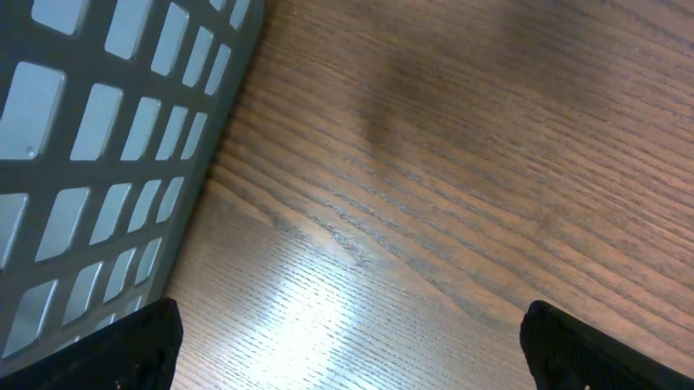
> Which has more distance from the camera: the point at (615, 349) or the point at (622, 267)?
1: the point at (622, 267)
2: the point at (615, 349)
1: the point at (622, 267)
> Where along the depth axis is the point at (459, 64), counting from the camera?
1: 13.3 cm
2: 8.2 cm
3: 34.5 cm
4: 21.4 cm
4: 21.4 cm
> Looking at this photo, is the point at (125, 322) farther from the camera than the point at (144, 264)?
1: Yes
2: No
2: No
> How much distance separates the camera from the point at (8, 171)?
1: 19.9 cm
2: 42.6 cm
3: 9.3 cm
3: 9.3 cm
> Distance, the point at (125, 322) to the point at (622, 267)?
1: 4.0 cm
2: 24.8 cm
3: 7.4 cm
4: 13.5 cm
2: 24.8 cm
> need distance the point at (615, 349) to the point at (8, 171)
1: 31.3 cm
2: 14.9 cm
2: 14.9 cm
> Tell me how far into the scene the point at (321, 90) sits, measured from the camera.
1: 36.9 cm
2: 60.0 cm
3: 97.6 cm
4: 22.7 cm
4: 22.7 cm
